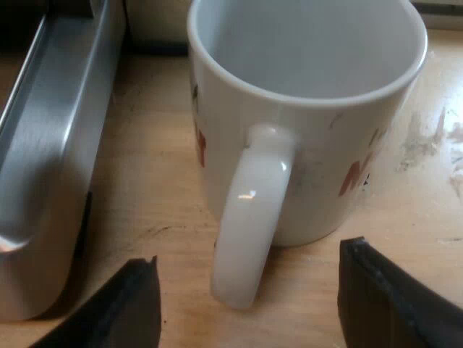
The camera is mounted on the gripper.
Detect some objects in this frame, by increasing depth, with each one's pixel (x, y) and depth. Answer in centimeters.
white ceramic mug: [294, 101]; 13.2 cm
silver metal appliance: [59, 59]; 19.5 cm

